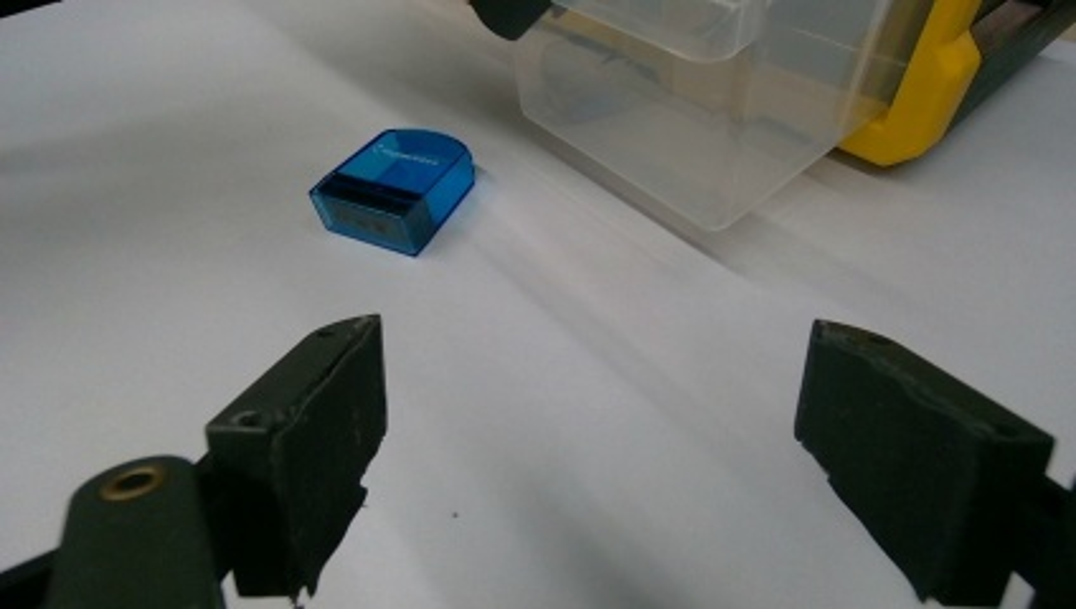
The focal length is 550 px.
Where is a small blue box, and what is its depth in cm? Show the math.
Pixel: (387, 196)
Edges: (351, 234), (448, 137)
Apparent span = √((448 − 351)² + (234 − 137)²) = 137 px
Actual span ≈ 6.1 cm
Distance from the camera = focal length × actual span / apparent span = 550 × 6.1 / 137 = 24.5 cm
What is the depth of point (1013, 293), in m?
0.188
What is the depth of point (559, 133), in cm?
23.5
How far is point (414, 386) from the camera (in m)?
0.189
